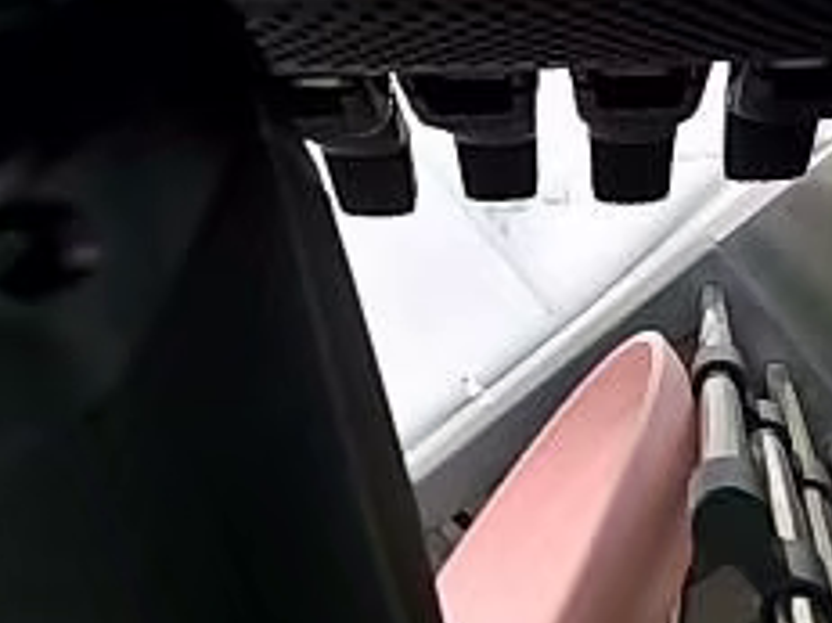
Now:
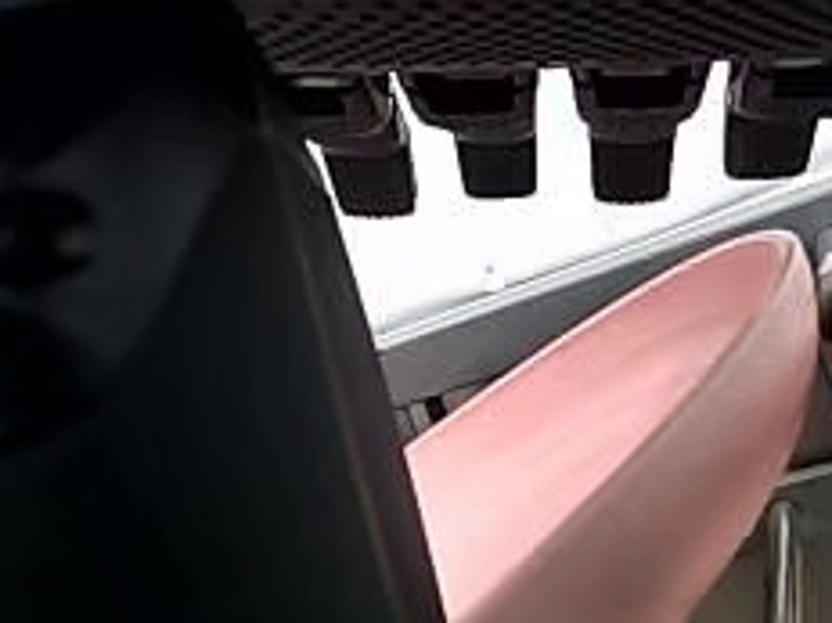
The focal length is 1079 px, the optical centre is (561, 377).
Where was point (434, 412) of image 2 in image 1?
[461, 524]
